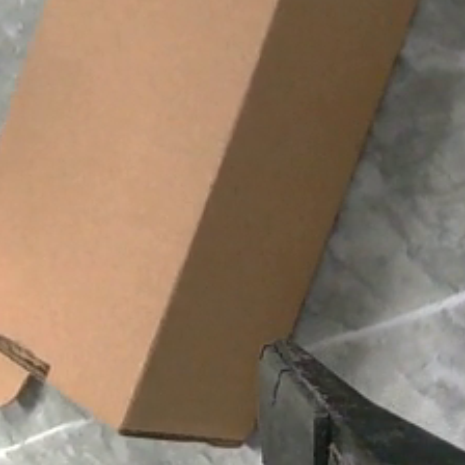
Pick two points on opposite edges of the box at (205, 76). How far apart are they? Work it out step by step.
Real size ≈ 10.2 cm
Endpoints: (42, 18), (366, 134)
Size in pixels = √((366 - 42)² + (134 - 18)²) = 344 px
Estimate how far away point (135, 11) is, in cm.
21.8
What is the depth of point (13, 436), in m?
0.298
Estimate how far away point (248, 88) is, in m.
0.187
